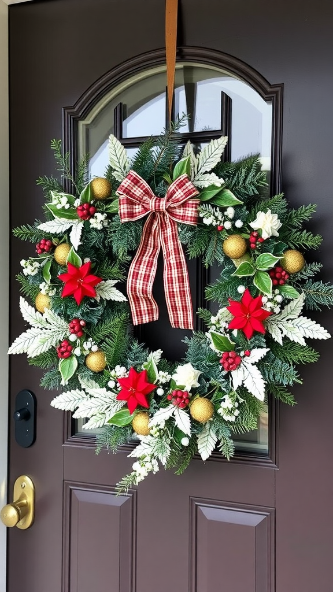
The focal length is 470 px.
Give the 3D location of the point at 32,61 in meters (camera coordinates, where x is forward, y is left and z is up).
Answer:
(1.15, 0.33, 0.58)

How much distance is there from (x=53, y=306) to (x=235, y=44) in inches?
27.0

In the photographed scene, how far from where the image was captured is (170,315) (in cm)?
98

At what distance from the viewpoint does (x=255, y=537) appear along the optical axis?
3.35ft

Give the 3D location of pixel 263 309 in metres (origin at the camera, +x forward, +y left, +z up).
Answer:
(0.86, -0.18, -0.02)

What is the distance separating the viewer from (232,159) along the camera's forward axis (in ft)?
3.40

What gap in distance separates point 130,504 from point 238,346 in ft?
1.62

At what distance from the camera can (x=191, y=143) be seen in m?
1.04

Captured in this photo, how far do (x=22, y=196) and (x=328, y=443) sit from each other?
91 centimetres

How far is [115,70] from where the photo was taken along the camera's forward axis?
3.56 ft

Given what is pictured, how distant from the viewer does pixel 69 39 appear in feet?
3.67

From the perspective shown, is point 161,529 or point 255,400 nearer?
point 255,400

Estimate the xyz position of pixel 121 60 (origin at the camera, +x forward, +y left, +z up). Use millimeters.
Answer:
(1083, 105, 547)

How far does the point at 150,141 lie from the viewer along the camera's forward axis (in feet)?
3.16

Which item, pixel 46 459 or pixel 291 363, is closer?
pixel 291 363

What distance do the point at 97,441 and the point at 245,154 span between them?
0.69m

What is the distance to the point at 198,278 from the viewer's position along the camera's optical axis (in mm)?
1062

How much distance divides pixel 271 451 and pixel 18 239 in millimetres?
778

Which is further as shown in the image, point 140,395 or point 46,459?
point 46,459

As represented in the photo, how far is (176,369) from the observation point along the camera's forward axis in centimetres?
96

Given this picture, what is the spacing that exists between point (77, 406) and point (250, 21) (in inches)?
35.3
